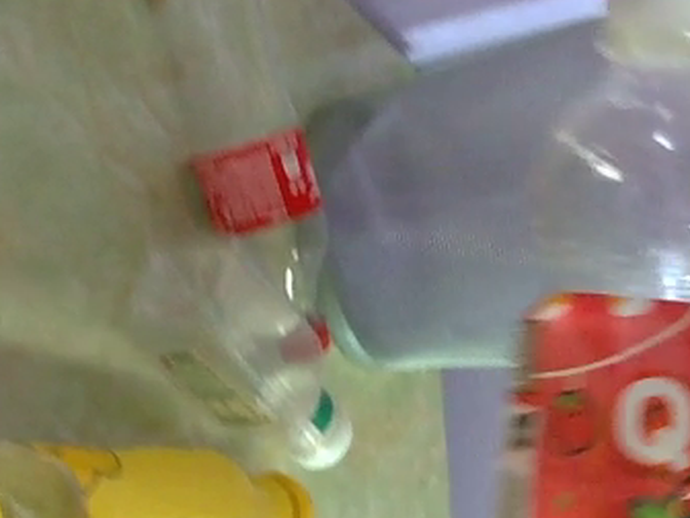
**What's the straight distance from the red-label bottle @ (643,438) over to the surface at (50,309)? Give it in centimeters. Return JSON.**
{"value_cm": 26.6}

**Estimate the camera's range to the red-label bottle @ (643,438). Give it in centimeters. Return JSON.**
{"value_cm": 16.9}

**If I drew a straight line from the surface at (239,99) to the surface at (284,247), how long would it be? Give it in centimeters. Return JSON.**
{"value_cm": 9.2}

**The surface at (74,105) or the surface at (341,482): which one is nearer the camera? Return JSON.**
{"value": "surface at (74,105)"}

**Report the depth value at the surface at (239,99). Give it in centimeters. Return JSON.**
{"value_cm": 46.5}

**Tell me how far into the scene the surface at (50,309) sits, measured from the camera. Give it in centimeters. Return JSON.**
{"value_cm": 35.4}

